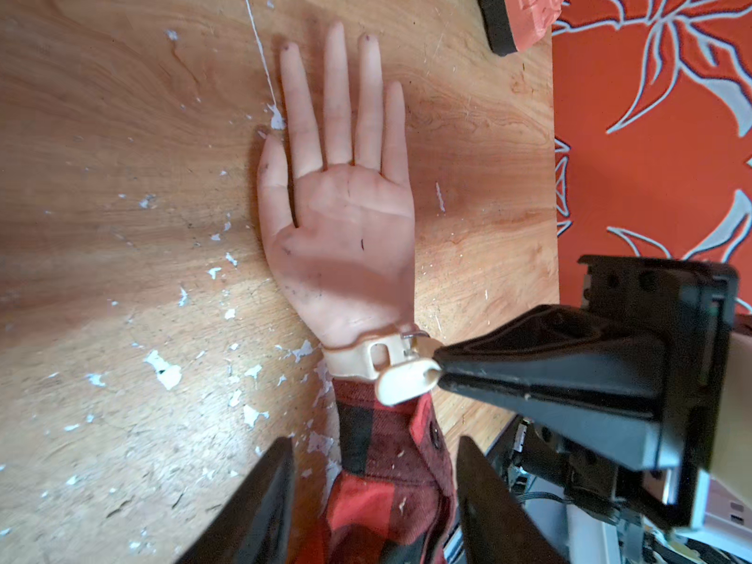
Prompt: What left-right shift would put the TCP in line with the cream-strapped wristwatch at (370,358) (cm)?
Response: left 0.1 cm

Prompt: What's the depth of the cream-strapped wristwatch at (370,358) in this frame (cm)?
Response: 16.8 cm

